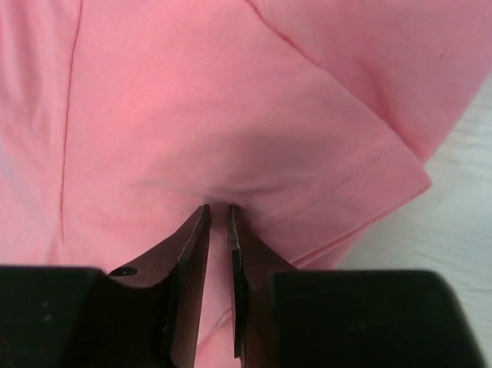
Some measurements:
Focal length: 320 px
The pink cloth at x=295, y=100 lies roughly 63 millimetres from the fingertips.
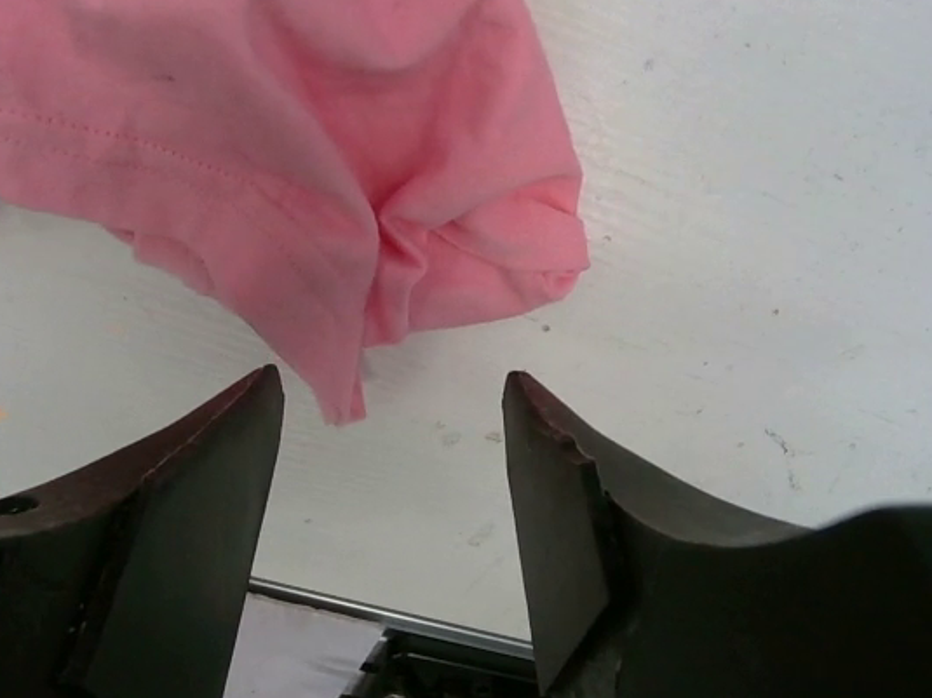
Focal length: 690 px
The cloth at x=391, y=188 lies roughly 58 millimetres from the fingertips.
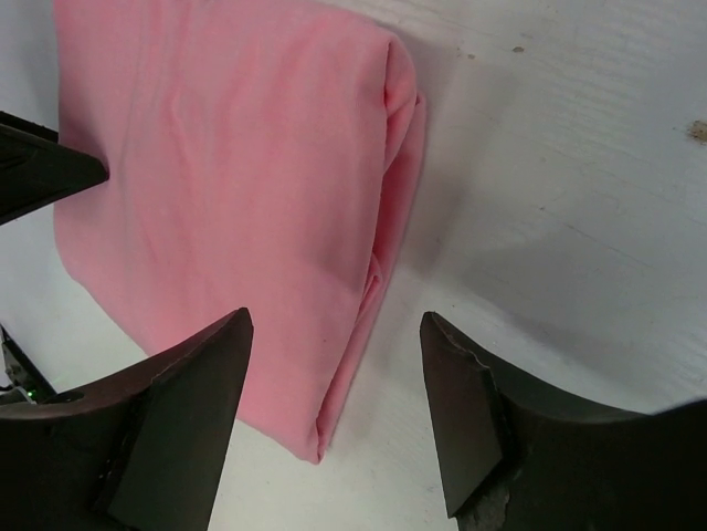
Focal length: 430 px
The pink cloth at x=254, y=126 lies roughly 83 millimetres from the fingertips.
